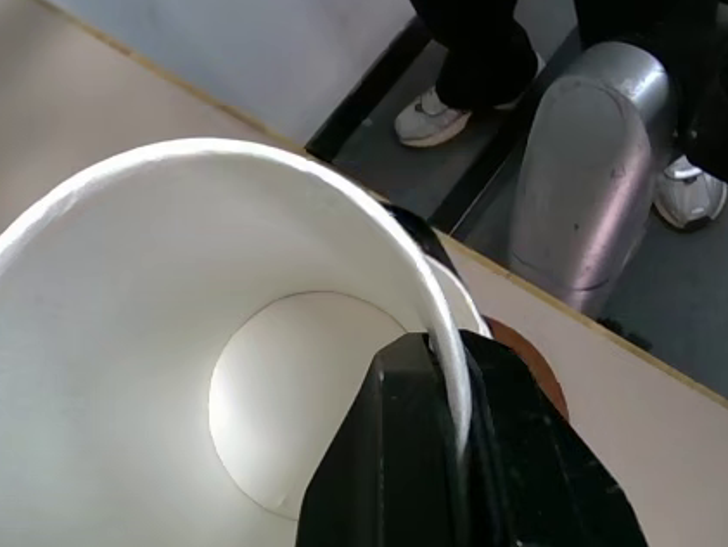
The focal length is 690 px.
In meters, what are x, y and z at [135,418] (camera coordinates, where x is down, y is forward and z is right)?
(0.027, 0.126, -0.042)

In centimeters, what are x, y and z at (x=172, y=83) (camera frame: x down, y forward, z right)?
(-12.4, 45.1, -12.5)

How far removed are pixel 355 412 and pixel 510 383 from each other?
1.7 centimetres

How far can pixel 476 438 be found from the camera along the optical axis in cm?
6.8

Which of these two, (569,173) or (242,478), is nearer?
(242,478)

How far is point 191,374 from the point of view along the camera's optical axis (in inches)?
5.53

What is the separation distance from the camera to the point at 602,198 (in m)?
0.467

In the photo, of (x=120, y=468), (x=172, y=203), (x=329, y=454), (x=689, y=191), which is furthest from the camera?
(x=689, y=191)

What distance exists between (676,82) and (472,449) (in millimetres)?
412

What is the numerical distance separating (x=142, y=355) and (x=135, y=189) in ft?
0.156

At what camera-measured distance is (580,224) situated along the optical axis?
49.2 centimetres

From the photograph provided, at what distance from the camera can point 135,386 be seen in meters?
0.125

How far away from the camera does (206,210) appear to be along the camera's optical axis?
9.4cm

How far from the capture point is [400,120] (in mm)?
1146

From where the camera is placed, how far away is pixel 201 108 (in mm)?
432

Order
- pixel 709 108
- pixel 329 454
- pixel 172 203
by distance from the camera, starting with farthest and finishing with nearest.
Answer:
pixel 709 108 → pixel 172 203 → pixel 329 454

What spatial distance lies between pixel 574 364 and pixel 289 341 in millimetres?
180

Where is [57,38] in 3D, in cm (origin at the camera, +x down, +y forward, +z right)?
(-17.5, 51.5, -22.8)

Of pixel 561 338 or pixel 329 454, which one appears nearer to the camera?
pixel 329 454

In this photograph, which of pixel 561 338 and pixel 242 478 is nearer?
pixel 242 478

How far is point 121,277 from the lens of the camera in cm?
10.2

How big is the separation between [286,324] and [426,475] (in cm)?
8.6
